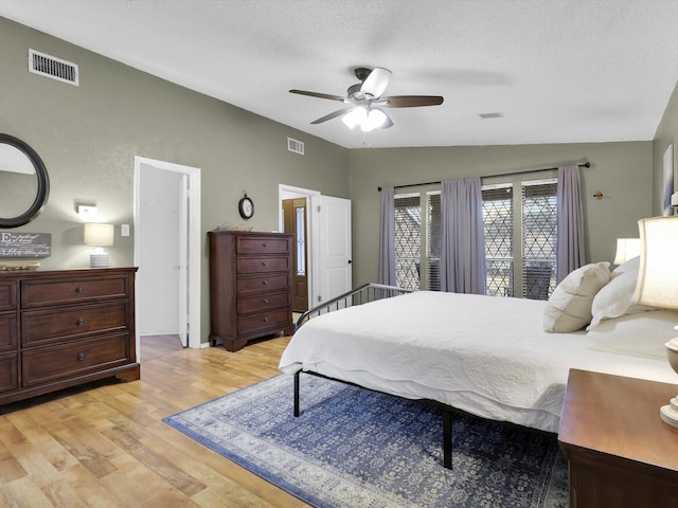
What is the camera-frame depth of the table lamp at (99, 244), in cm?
320.9
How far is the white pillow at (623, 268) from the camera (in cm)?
199.4
